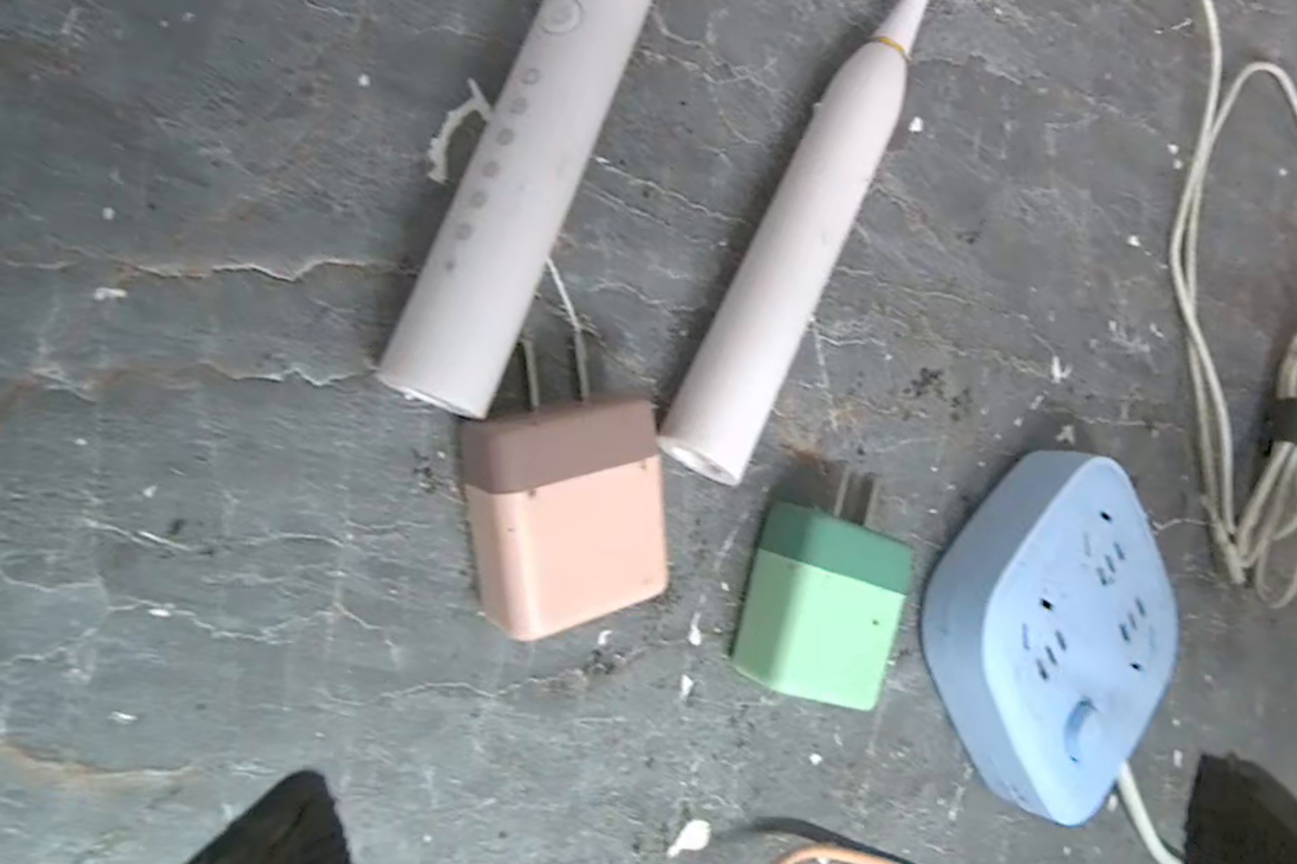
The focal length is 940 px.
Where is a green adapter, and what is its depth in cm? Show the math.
Location: (821, 609)
Edge pixels: (746, 584), (897, 630)
Size in pixels = √((897 - 746)² + (630 - 584)²) = 158 px
Real size ≈ 4.5 cm
Depth = focal length · real size / size in pixels = 940 · 4.5 / 158 = 26.8 cm
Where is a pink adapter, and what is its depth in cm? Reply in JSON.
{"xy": [566, 521], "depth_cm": 20.9}
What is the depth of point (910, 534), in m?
0.313
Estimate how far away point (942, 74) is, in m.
0.331
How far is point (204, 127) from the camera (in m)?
0.192
